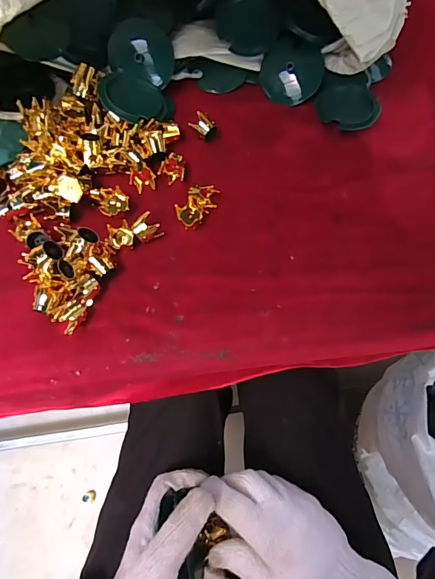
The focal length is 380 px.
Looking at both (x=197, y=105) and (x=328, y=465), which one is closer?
(x=328, y=465)

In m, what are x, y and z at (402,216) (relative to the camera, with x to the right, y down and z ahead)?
(0.198, -0.078, 0.399)

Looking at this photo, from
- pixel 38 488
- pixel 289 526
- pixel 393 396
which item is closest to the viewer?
pixel 289 526

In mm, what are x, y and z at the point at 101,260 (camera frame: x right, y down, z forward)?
(-113, -28, 374)

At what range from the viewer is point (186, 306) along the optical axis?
36.8cm

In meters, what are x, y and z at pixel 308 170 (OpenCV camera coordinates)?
(0.104, -0.134, 0.427)

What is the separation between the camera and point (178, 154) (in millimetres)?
423

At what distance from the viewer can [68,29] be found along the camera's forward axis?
45.7cm

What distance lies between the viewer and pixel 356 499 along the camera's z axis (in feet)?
1.295

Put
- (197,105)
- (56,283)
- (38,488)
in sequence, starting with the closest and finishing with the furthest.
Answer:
(56,283) < (197,105) < (38,488)

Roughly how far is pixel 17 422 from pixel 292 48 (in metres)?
1.058

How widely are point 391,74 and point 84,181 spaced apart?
1.317 ft

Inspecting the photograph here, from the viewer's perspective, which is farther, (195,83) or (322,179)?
(195,83)

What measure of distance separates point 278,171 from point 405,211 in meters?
0.145

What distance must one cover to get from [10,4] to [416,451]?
636 millimetres

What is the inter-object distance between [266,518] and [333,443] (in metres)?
0.138

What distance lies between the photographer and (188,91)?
0.487 m

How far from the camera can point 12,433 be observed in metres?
1.030

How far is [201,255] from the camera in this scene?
0.390 m

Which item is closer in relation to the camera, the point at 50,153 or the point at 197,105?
the point at 50,153

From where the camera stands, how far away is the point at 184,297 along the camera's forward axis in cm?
37.2

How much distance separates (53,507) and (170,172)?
92.6 centimetres

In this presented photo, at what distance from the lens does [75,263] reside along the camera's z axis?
0.366 m
